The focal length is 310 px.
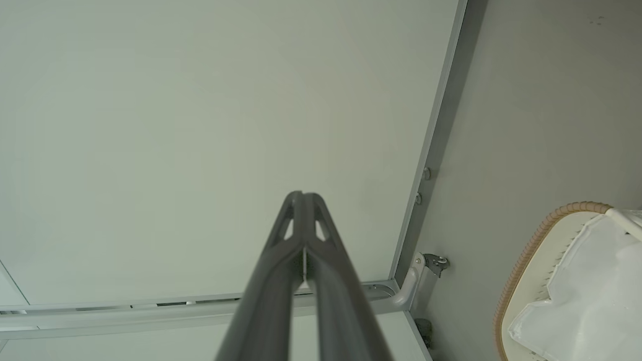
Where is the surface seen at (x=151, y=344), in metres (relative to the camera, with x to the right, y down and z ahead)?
(-0.409, 0.399, 0.700)

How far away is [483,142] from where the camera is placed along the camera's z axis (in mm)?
703

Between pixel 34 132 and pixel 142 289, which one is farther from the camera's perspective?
pixel 142 289

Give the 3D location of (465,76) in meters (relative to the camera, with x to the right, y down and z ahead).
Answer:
(0.342, -0.248, 0.749)

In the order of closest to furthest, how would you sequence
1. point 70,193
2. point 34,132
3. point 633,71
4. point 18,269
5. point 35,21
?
point 633,71, point 35,21, point 34,132, point 70,193, point 18,269

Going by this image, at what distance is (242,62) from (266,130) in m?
0.158

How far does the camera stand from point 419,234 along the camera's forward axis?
3.236 ft

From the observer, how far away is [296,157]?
0.753m

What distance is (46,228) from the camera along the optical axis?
686 mm

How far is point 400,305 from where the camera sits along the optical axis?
0.916 m

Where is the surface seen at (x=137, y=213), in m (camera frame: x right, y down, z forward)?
(-0.457, 0.084, 0.720)

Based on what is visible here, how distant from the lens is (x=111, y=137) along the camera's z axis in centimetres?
61.9

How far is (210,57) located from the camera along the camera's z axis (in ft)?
1.950

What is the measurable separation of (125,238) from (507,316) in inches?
32.55

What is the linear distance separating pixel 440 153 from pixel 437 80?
227 mm

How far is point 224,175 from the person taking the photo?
2.361ft

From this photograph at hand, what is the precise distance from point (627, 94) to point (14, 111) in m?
1.047

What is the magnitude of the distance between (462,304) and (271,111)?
0.670 metres

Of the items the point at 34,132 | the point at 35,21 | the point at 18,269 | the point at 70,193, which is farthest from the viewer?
the point at 18,269

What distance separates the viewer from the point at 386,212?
0.899 m

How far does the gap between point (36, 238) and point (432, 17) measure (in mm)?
1069

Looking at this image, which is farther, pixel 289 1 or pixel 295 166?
pixel 295 166

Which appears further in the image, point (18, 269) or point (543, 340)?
point (18, 269)
